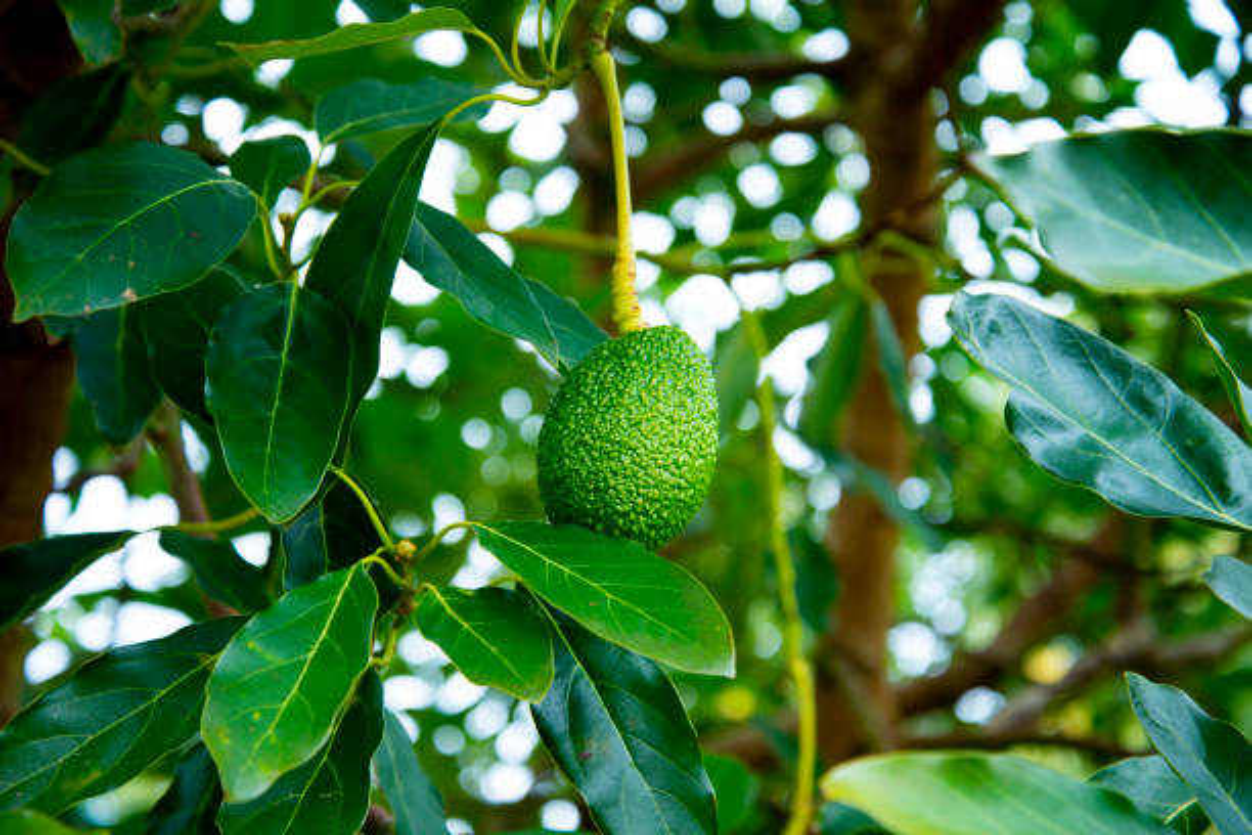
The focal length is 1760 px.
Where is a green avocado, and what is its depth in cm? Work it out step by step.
Location: (631, 438)
Opposite edges: (598, 529), (674, 328)
Span in pixels = √((674 − 598)² + (529 − 328)²) = 215 px
True span ≈ 8.4 cm
Depth = focal length × true span ÷ span in pixels = 1760 × 8.4 ÷ 215 = 68.8 cm
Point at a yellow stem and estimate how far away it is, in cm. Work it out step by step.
Location: (622, 191)
Opposite edges: (606, 48), (629, 330)
Span in pixels = √((629 − 606)² + (330 − 48)²) = 283 px
True span ≈ 11.7 cm
Depth = focal length × true span ÷ span in pixels = 1760 × 11.7 ÷ 283 = 72.8 cm
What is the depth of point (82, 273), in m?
0.671
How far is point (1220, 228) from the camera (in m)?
0.591
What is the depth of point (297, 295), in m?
0.687
